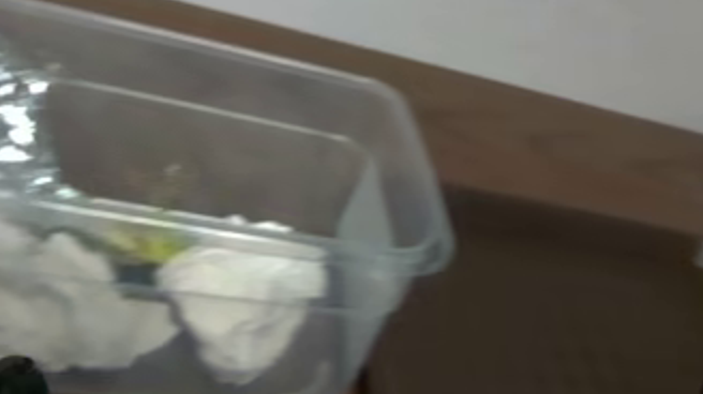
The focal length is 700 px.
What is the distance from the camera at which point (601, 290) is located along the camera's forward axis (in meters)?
0.43

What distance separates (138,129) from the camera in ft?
1.10

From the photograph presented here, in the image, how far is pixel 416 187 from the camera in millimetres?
277

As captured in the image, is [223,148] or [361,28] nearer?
[223,148]

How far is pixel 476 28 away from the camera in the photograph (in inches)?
24.47

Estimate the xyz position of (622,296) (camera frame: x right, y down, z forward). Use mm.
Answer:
(167, 61, 428)

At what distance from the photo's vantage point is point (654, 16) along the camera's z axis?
0.62 metres

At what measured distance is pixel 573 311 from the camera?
40.1 centimetres

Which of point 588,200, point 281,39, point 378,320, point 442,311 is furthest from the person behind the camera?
point 281,39

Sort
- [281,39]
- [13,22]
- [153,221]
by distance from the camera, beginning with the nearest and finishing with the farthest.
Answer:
[153,221] < [13,22] < [281,39]

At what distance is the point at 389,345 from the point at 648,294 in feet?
0.64

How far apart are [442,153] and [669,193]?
209 mm

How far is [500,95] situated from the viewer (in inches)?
24.58

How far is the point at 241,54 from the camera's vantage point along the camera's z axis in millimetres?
319

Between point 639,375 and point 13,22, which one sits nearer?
point 13,22

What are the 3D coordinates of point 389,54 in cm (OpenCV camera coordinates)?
(3.5, -13.0, 62.8)

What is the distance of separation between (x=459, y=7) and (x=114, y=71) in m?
0.37

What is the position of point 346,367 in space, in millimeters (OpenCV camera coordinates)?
(-2, 67, 280)

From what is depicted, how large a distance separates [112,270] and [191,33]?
0.35 m

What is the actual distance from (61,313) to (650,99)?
603 millimetres

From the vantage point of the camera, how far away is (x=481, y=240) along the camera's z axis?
432mm

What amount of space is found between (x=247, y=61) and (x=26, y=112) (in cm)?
9.6

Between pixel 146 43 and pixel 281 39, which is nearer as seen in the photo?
pixel 146 43
